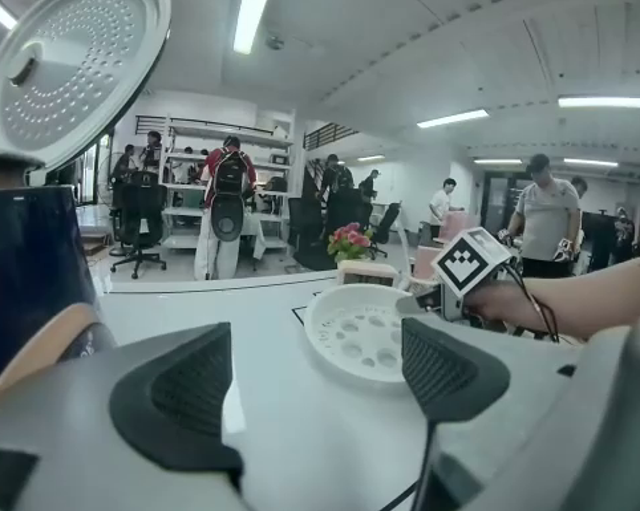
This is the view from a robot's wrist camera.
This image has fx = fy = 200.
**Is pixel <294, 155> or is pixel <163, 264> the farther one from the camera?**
Probably pixel <294, 155>.

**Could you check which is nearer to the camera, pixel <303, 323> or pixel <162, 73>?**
Looks like pixel <303, 323>.

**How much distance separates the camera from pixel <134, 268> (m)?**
Close to 1.75 meters.

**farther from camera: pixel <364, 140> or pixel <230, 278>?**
Pixel <364, 140> is the farther one.

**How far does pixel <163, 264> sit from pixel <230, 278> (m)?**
0.86 meters

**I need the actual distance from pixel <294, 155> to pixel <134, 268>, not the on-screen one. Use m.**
roughly 2.88 meters

